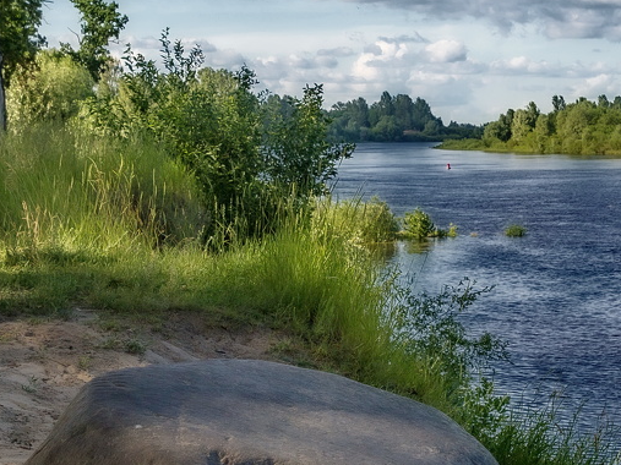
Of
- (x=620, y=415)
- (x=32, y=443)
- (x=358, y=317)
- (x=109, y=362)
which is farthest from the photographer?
(x=620, y=415)

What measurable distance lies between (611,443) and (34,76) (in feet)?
101

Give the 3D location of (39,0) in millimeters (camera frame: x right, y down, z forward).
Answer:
(-8199, -7221, 34395)

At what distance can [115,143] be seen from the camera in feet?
47.2

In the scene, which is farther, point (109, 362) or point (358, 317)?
point (358, 317)

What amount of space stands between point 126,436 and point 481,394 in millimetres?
7177

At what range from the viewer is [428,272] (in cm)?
2566

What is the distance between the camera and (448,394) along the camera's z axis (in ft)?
33.9

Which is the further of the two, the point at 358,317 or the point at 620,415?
the point at 620,415

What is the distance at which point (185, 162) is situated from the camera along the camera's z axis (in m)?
14.6

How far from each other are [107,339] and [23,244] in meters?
3.21

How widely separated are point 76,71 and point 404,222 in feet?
42.8

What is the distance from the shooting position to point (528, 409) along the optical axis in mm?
12953

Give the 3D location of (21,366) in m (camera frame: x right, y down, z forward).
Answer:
(-2.07, 0.97, 8.42)

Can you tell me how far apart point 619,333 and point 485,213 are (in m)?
24.7

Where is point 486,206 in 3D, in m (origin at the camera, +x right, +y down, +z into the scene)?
(7.83, -1.14, 46.70)

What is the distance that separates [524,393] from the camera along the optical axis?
14.0 meters

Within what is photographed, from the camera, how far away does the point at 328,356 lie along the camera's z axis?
388 inches

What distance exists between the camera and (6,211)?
13.0 metres

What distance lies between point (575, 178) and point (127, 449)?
2816 inches

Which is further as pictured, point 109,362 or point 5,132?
point 5,132

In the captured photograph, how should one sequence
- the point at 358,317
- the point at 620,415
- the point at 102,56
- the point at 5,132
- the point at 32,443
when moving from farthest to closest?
1. the point at 102,56
2. the point at 5,132
3. the point at 620,415
4. the point at 358,317
5. the point at 32,443

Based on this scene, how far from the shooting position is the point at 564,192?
184 ft
